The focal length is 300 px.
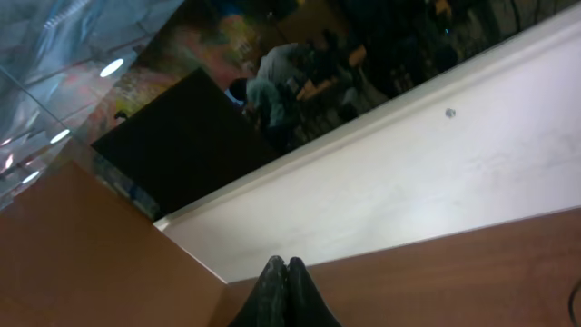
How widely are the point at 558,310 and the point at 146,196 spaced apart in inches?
46.97

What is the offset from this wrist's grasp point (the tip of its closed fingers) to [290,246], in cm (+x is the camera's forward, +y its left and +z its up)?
(88.3, -1.1, -24.4)

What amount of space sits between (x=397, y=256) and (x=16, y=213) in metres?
1.091

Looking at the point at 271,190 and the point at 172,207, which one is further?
the point at 172,207

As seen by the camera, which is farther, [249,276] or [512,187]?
[249,276]

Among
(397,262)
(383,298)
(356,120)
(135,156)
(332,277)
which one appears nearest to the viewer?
(356,120)

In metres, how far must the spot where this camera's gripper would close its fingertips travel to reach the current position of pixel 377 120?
0.586

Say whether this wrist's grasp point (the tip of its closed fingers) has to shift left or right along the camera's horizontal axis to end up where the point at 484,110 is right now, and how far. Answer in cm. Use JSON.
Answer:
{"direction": "right", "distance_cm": 37.7}

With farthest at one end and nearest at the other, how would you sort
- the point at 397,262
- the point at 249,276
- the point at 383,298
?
the point at 249,276 → the point at 397,262 → the point at 383,298

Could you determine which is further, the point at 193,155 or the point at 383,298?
the point at 193,155

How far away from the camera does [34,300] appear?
79.7 centimetres

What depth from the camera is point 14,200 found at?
0.850 m

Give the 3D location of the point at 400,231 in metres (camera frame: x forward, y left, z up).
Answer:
(0.802, -0.308, -0.187)

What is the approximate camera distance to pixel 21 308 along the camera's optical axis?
773mm

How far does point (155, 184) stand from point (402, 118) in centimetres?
90.6

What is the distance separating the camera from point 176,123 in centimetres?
103.9

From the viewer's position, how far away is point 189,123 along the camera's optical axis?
1.038m

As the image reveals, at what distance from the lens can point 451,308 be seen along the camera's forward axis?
62.3cm

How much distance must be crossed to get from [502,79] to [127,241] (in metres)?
1.157

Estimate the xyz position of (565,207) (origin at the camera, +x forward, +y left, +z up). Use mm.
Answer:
(629, -598, -97)

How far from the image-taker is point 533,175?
0.608m

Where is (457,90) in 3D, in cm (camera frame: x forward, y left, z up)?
(55.1, -32.0, 13.6)

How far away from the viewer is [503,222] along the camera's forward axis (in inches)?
27.25

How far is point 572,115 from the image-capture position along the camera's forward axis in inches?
20.64

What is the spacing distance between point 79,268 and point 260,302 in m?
1.090

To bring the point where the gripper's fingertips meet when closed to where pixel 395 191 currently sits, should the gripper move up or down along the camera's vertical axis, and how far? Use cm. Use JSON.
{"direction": "down", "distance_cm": 3.6}

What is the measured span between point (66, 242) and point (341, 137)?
2.915 ft
